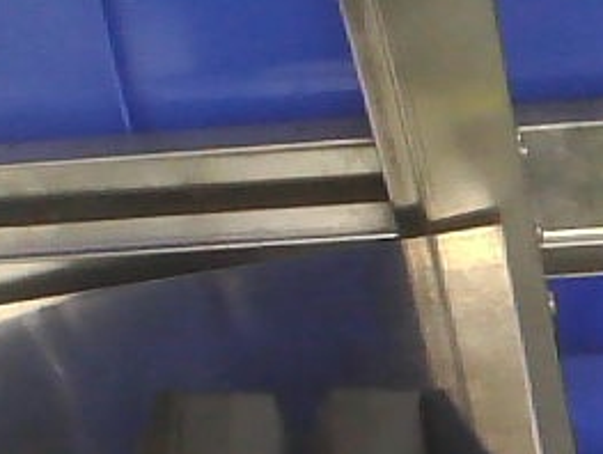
**Check: the point at (585, 310) nearer than 99 cm to camera?
Options: Yes | No**
No

**How far off is the point at (257, 427) from the point at (8, 423)?
Options: 41.7 cm | 25.3 cm | 15.3 cm | 9.3 cm**
41.7 cm

**Report the depth difference of the point at (161, 241) with respect to the point at (257, 427).
Options: 46.5 cm | 78.2 cm**
46.5 cm

**Tell me the distance between the point at (461, 122) and the point at (585, 310).
Options: 48.0 cm | 28.3 cm | 81.3 cm**
81.3 cm

**Find the distance between the point at (549, 85) and the camera.
Options: 15.6 cm | 115.1 cm | 59.0 cm | 30.3 cm**
59.0 cm

**i need the depth for the point at (8, 423)
Options: 28.4 cm | 9.1 cm | 16.1 cm | 50.1 cm**
50.1 cm

**From the camera, how far is the point at (104, 322)?
Options: 110.3 cm | 54.3 cm**
54.3 cm

